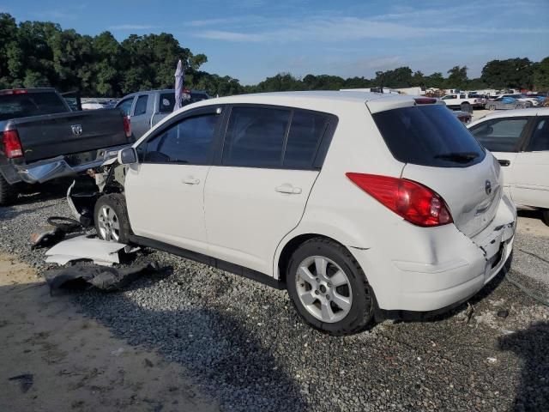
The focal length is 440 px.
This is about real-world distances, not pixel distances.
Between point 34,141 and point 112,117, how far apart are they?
56.0 inches

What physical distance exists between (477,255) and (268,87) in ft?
178

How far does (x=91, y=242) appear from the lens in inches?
196

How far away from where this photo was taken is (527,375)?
2.78 metres

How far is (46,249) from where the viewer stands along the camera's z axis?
17.8ft

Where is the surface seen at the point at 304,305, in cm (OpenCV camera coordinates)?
(23, 75, 333)

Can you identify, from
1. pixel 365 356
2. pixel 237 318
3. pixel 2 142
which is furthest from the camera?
pixel 2 142

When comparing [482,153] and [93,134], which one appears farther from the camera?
[93,134]

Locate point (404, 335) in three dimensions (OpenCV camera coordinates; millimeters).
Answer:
(969, 963, 3311)

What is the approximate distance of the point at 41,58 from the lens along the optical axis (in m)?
46.5

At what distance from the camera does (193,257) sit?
13.6 ft

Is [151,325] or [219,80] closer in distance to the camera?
[151,325]

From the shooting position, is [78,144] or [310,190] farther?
[78,144]

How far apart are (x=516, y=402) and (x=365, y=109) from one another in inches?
79.2

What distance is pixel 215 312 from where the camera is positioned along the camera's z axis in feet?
12.3

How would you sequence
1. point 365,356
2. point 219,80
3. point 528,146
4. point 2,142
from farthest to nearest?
point 219,80, point 2,142, point 528,146, point 365,356

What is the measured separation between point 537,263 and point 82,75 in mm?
51805

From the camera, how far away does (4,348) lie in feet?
10.7

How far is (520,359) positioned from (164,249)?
3156mm

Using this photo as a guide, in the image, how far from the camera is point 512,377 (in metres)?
2.77

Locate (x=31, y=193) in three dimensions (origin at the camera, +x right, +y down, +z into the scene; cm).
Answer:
(-491, -25, 897)

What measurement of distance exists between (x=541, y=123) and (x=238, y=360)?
16.9 ft

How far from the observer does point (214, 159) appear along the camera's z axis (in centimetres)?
379
